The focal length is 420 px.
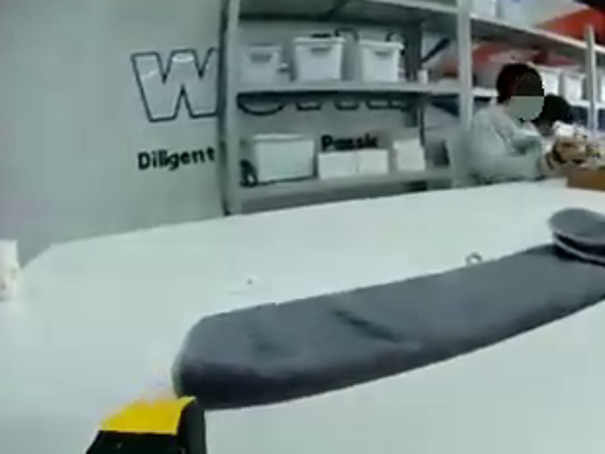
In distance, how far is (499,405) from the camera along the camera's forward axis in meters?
0.23

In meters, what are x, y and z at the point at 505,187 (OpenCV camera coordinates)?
(0.664, -0.132, 1.253)

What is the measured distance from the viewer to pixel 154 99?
253.6 centimetres

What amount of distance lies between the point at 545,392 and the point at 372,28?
3113 millimetres

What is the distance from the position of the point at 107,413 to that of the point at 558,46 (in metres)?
3.95

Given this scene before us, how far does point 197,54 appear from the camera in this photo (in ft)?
8.44

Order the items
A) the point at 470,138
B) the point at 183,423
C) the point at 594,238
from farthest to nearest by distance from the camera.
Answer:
1. the point at 470,138
2. the point at 594,238
3. the point at 183,423

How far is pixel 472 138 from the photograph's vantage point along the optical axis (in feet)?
5.47

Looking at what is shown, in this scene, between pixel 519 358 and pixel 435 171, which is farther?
pixel 435 171

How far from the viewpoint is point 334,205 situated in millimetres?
1164

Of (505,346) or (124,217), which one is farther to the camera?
(124,217)

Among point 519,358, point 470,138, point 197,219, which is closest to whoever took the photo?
point 519,358

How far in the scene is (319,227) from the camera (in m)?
0.89

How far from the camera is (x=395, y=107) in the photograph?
3035 mm

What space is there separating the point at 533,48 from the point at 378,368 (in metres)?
3.87

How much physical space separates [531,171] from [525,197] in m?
0.53

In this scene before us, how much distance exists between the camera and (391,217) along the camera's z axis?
3.070 ft

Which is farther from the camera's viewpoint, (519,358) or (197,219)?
(197,219)

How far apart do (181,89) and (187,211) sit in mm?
785

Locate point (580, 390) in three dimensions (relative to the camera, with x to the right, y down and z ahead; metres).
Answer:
(0.180, 0.116, 0.221)

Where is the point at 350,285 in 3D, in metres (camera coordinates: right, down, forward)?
(0.058, 0.072, 0.506)

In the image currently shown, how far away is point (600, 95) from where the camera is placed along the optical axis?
2.96m

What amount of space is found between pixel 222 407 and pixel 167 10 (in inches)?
110.95
